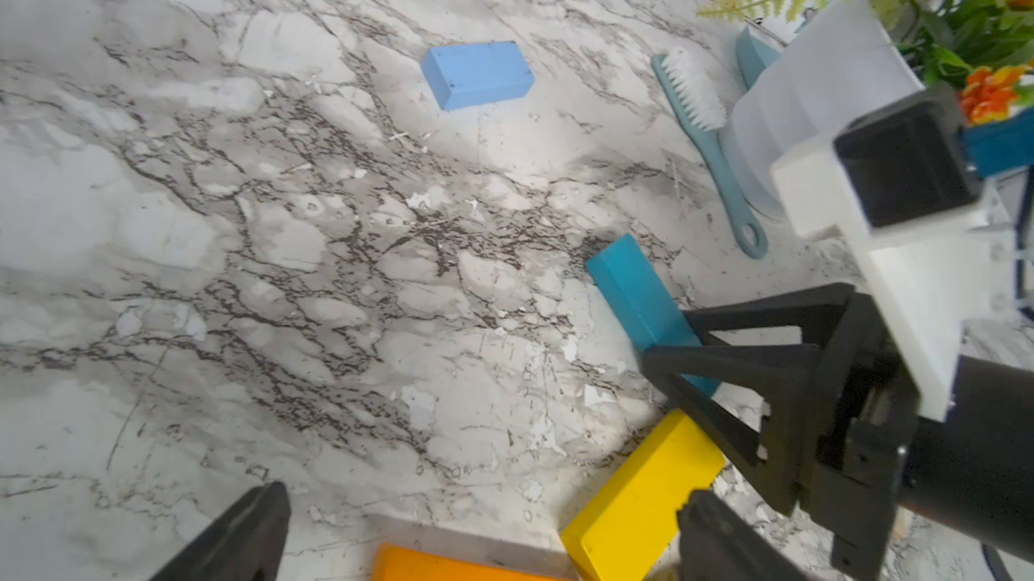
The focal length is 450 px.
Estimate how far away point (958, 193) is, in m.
0.11
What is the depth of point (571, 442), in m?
0.20
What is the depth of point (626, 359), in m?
0.23
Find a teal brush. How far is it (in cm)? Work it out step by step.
Position in the image: (689, 91)
Edges: (670, 51), (767, 250)
Apparent span = √((767 − 670)² + (250 − 51)²) = 221 px
Actual span ≈ 15.6 cm
Depth = focal length × actual span ÷ apparent span = 450 × 15.6 ÷ 221 = 31.8 cm
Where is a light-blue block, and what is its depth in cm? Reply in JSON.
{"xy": [472, 72], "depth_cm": 24.3}
